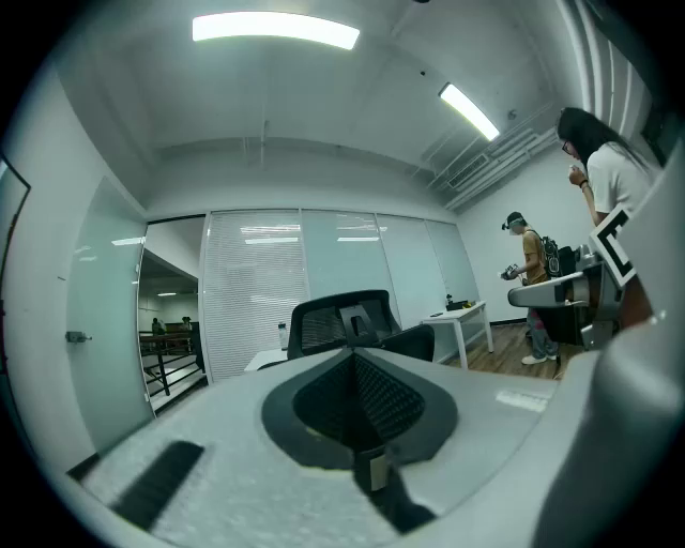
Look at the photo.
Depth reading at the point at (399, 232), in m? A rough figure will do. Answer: 2.3m
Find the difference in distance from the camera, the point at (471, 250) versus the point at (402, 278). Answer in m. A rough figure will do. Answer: 0.7m
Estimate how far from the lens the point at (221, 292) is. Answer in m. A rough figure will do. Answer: 1.3m
